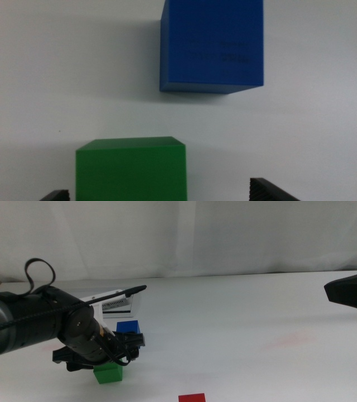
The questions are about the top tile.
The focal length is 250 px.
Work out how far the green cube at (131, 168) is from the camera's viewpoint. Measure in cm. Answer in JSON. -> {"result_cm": 11.2}
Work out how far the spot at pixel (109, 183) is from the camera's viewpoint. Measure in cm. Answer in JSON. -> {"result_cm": 11.2}
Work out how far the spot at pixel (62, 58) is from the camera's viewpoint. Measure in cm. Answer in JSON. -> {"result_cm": 16.0}
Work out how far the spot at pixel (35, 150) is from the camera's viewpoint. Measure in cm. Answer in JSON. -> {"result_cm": 16.3}
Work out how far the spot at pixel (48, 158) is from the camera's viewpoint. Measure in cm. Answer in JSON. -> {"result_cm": 16.4}
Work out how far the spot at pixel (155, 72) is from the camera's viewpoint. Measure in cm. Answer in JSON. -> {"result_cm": 16.4}
